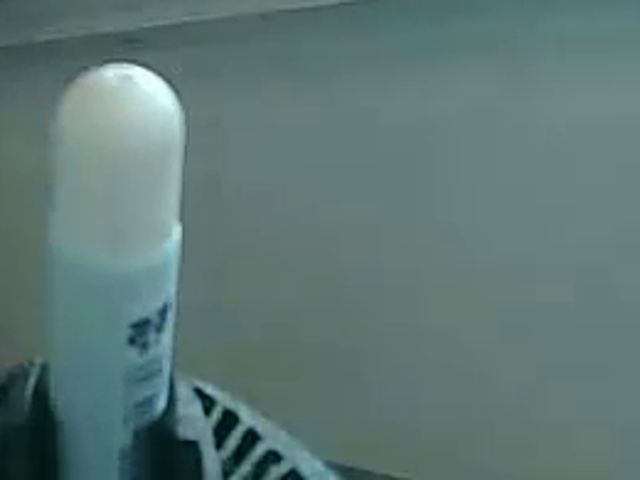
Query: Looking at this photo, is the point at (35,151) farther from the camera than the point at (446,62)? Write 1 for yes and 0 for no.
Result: 1
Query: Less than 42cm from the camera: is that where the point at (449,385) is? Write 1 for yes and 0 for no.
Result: 0
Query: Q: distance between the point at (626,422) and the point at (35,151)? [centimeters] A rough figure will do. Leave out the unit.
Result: 36
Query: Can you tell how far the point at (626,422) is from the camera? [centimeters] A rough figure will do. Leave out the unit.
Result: 48
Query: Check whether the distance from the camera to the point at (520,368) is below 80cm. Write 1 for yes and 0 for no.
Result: 1
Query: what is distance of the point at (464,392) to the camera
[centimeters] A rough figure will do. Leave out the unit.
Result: 53
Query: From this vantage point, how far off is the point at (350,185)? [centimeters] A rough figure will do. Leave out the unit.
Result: 53
